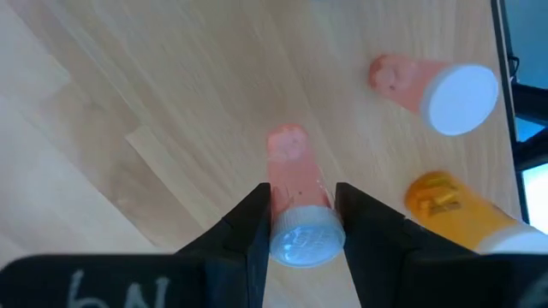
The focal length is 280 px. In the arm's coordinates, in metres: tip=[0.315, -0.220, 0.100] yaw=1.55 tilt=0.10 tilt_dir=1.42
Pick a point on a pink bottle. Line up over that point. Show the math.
Pink bottle: at (294, 205)
Where the gripper would land: (300, 199)
Offset right in the picture ≈ -0.005 m
Offset up in the picture ≈ 0.007 m, ignoring height (the point only appears below the landing spot because of the viewpoint)
Picture right, in the arm's axes = (cos(yaw), sin(yaw)) = (cos(1.55), sin(1.55)) = (0.021, 1.000)
Picture up, in the arm's axes = (-sin(yaw), cos(yaw)) = (-1.000, 0.021)
Move = offset right · picture right + offset up · picture up = -0.005 · (0.021, 1.000) + 0.007 · (-1.000, 0.021) = (-0.007, -0.005) m
Target = tip + move = (0.315, -0.220) + (-0.007, -0.005) = (0.308, -0.225) m
Length of the move = √((-0.007)² + (-0.005)²) = 0.009 m
Lined up before moving (within 0.02 m)? 0.009 < 0.02, so yes
